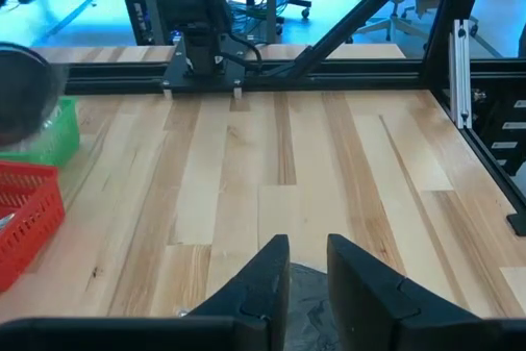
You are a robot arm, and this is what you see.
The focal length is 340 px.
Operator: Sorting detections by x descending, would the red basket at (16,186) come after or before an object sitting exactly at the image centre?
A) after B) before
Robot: A) after
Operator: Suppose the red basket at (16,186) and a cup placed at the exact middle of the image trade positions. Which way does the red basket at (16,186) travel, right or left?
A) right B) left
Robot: A) right
